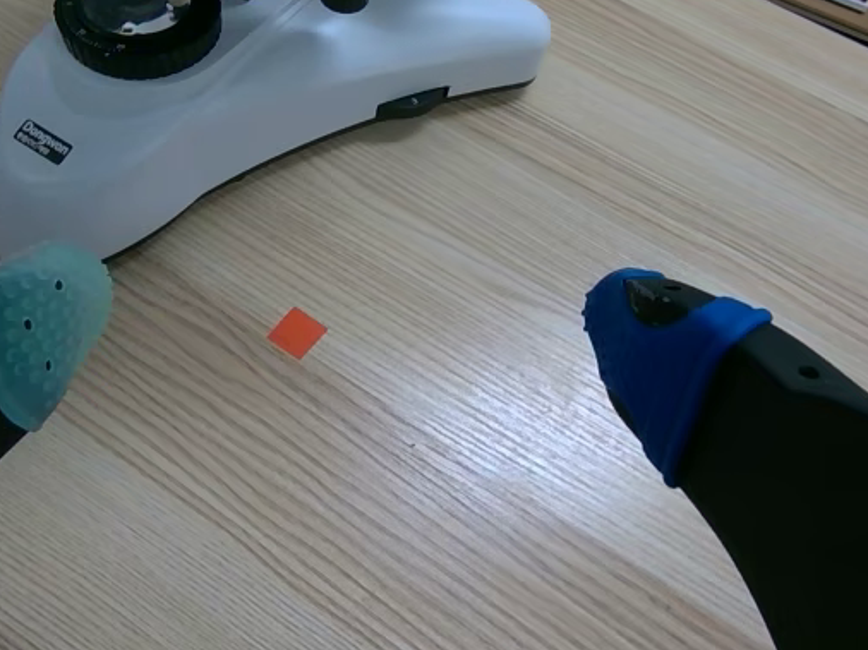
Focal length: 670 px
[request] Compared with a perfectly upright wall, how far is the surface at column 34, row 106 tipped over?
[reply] About 72 degrees.
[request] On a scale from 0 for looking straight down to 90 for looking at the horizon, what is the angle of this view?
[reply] About 26 degrees.
